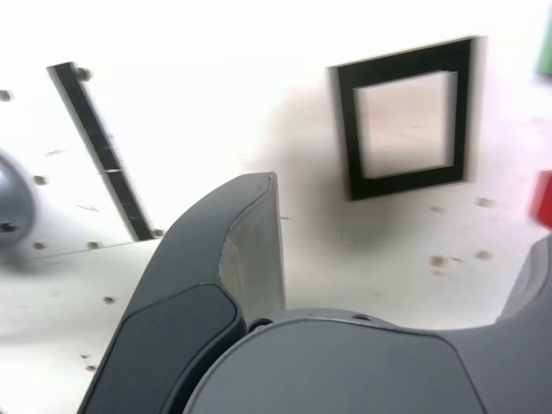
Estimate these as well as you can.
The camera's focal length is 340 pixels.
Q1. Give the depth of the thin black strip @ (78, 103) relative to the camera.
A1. About 24.3 centimetres

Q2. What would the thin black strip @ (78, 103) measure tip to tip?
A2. About 14.8 centimetres

